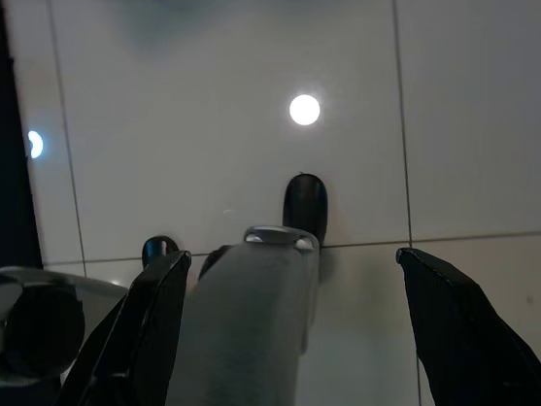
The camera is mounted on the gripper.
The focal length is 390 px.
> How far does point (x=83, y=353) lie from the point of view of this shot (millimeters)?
approximately 72 mm
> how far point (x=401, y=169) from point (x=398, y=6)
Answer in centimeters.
approximately 25.2 cm
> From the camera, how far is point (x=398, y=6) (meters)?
approximately 0.610 m
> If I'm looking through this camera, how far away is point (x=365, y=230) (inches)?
approximately 24.1 in
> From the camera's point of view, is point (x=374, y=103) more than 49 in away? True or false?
false
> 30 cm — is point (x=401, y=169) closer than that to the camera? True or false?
false
